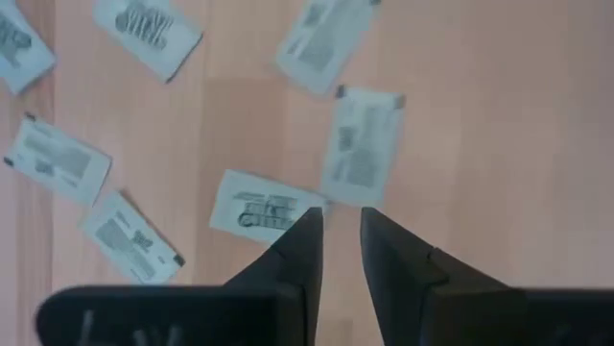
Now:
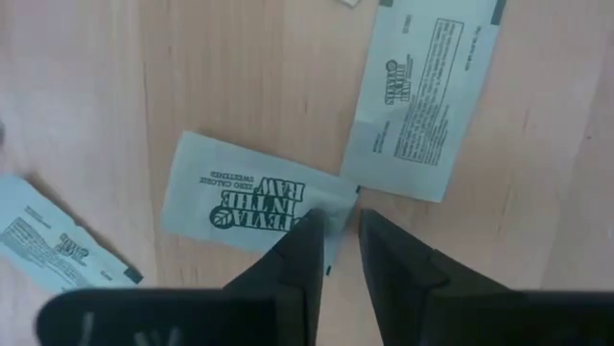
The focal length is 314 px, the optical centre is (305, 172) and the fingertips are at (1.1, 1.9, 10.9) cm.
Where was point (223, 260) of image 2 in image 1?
[240, 250]
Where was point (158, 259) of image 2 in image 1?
[199, 248]
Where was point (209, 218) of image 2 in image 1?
[237, 220]
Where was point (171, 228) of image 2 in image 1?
[215, 227]
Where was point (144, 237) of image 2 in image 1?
[192, 235]
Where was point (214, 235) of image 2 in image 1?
[240, 231]
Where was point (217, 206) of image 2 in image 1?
[242, 212]
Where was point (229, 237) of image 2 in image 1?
[250, 233]
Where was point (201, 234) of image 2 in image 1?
[232, 230]
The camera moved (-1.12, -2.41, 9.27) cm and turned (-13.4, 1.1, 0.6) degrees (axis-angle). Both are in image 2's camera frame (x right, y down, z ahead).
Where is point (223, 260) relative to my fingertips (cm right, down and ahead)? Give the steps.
In image 1: (240, 250)
Lens distortion: small
Without the rotation = (240, 250) rotated by (13.4, -1.1, -0.6) degrees = (236, 176)
Shift in y = 176 - 260 = -84 px
Pixels from centre = 176 - 172 = 4 px
Depth = (focal length × move down - pixels from centre × move ahead) / shift = (314 × (-2.41) - 4 × 9.27) / (-84) = (-756.74 - 37.08) / (-84) = -793.82 / (-84) = 9.5 cm
Right of the camera = (x - centre x) × depth / focal length = (223 - 305) × 9.5 / 314 = -2.5 cm
Down from the camera = (y - centre y) × depth / focal length = (260 - 172) × 9.5 / 314 = 2.7 cm
Offset = (right, down, depth) - fingertips = (-2.5, 2.7, 9.5) - (1.1, 1.9, 10.9) = (-3.6, 0.8, -1.4) cm
Between the fingers? maybe
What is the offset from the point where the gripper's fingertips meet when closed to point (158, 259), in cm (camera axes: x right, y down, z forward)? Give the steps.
In image 1: (199, 248)
Lens distortion: small
Without the rotation = (199, 248) rotated by (13.4, -1.1, -0.6) degrees = (196, 174)
Shift in y = 174 - 259 = -85 px
Pixels from centre = 174 - 172 = 2 px
Depth = (focal length × move down - pixels from centre × move ahead) / shift = (314 × (-2.41) - 2 × 9.27) / (-85) = (-756.74 - 18.54) / (-85) = -775.28 / (-85) = 9.1 cm
Right of the camera = (x - centre x) × depth / focal length = (158 - 305) × 9.1 / 314 = -4.3 cm
Down from the camera = (y - centre y) × depth / focal length = (259 - 172) × 9.1 / 314 = 2.5 cm
Offset = (right, down, depth) - fingertips = (-4.3, 2.5, 9.1) - (1.1, 1.9, 10.9) = (-5.4, 0.6, -1.8) cm
Between the fingers? no
